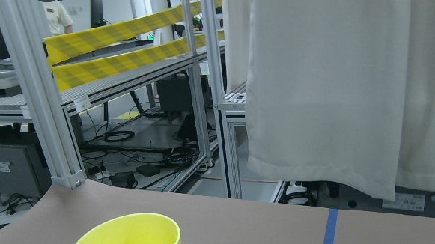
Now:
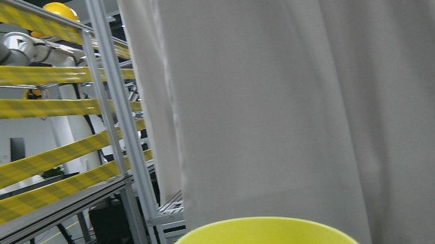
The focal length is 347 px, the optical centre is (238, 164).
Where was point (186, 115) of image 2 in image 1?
[262, 18]
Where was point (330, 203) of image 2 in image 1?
[372, 124]
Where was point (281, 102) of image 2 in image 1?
[353, 21]
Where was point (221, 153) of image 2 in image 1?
[286, 59]
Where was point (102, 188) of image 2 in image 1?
[173, 62]
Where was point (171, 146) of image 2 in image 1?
[243, 40]
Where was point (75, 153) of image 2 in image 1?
[153, 25]
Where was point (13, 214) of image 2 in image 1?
[102, 73]
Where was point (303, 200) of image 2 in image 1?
[349, 116]
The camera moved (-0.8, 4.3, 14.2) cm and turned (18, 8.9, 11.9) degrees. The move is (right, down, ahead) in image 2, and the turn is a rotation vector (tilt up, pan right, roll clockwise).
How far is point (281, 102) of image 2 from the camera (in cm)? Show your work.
In image 1: (353, 21)
Lens distortion: small
Corrected for the turn = (353, 21) rotated by (-18, -8.9, -11.9) degrees = (272, 127)
Disparity in y = 127 - 102 = 25 px
Pixels from centre = 127 - 164 = -37 px
Depth = (focal length * move down - pixels from centre * move ahead) / disparity = (347 * 4.3 - (-37) * 14.2) / 25 = (1492.1 - (-525.4)) / 25 = 2017.5 / 25 = 80.7 cm
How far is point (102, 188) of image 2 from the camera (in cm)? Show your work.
In image 1: (173, 62)
Lens distortion: small
Corrected for the turn = (173, 62) rotated by (-18, -8.9, -11.9) degrees = (110, 193)
Disparity in x = 110 - 102 = 8 px, too small to triangulate
Depth ~ 181.7 cm
